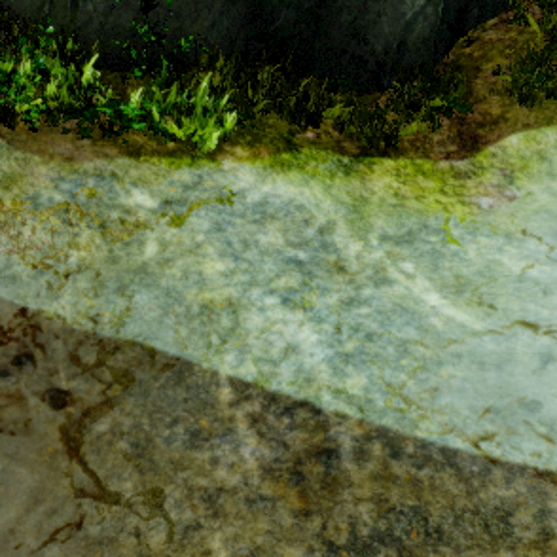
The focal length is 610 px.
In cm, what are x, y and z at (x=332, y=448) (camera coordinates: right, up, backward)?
(35, -115, -402)

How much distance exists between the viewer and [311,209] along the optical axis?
20.0ft

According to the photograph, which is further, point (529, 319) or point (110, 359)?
point (529, 319)

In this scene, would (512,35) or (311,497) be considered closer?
(311,497)

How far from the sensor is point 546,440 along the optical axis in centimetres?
406

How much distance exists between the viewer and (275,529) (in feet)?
11.7

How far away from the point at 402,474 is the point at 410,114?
15.3 ft

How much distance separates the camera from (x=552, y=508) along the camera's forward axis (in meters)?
3.68

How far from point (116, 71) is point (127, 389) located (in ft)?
14.7

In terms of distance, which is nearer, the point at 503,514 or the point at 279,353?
the point at 503,514

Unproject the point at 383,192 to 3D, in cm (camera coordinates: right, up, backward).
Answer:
(99, 79, -644)

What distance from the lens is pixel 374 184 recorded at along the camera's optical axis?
257 inches

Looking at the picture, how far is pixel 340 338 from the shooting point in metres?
4.78

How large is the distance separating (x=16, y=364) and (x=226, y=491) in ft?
6.01

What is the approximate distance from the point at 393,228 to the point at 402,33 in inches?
109

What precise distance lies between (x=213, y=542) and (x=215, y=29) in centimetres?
633

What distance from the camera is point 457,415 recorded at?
4252 mm

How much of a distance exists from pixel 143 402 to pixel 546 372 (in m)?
2.85

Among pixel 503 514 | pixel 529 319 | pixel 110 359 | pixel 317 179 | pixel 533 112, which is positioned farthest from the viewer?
pixel 533 112

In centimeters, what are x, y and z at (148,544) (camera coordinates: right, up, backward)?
(-80, -165, -348)

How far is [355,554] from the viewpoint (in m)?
3.47

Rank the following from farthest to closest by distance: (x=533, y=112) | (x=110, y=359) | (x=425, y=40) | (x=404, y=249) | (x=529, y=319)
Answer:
(x=425, y=40) > (x=533, y=112) > (x=404, y=249) > (x=529, y=319) > (x=110, y=359)

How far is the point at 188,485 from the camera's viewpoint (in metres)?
3.77
